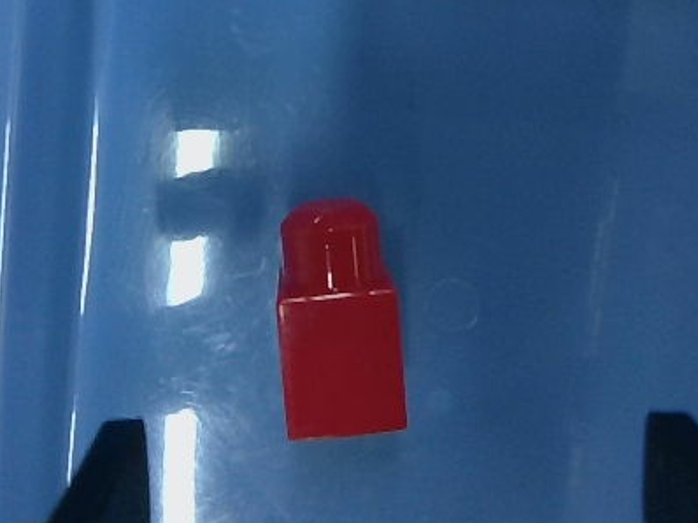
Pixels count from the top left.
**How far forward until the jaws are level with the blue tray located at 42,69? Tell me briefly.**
44 millimetres more.

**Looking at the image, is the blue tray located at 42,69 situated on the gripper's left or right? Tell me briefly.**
Left, that's it.

